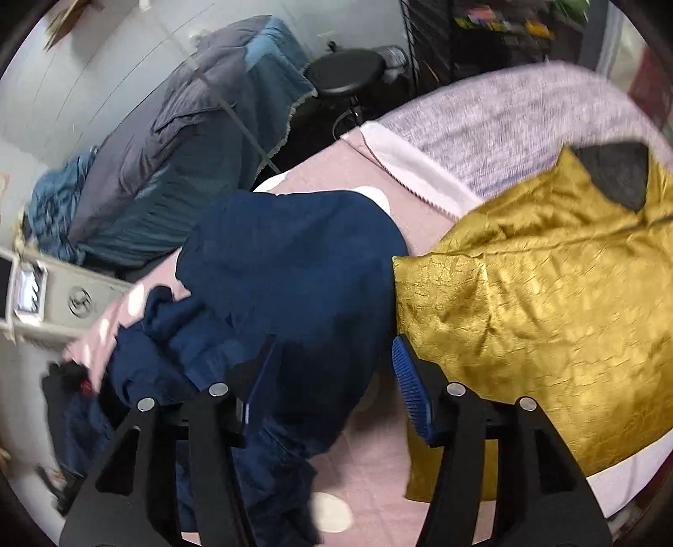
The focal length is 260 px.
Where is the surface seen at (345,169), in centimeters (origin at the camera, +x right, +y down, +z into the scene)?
(1.5, -14.6, 33.8)

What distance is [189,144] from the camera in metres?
0.62

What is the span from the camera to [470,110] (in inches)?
11.29

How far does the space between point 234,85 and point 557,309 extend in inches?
29.98

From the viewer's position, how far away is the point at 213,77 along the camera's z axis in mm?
468

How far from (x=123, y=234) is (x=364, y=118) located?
1401mm

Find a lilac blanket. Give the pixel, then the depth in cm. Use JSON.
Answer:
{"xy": [504, 122], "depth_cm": 26.8}

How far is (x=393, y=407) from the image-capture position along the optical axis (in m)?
0.25

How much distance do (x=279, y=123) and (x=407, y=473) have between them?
921mm

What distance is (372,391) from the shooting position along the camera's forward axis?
255mm

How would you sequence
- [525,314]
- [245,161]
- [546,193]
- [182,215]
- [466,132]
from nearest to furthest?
[525,314]
[546,193]
[466,132]
[245,161]
[182,215]

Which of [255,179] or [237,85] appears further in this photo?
[255,179]

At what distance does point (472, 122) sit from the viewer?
11.10 inches

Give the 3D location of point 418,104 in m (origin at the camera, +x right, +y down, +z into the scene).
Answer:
(0.127, -0.261, 0.321)

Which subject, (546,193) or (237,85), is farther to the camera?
(237,85)

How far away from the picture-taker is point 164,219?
1.02m

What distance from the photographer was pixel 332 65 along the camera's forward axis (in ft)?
2.50

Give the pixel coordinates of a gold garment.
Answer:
(525, 303)

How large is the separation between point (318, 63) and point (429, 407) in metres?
1.15

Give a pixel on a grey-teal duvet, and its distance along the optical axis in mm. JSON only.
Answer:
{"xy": [176, 160], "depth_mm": 663}

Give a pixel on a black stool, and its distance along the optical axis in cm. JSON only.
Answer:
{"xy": [345, 71], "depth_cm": 73.3}
